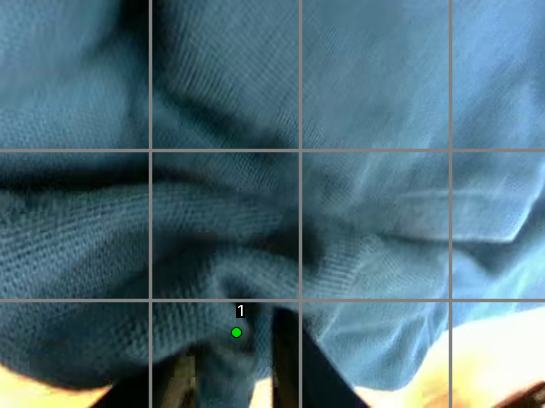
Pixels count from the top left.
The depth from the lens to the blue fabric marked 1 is 3.7 inches.
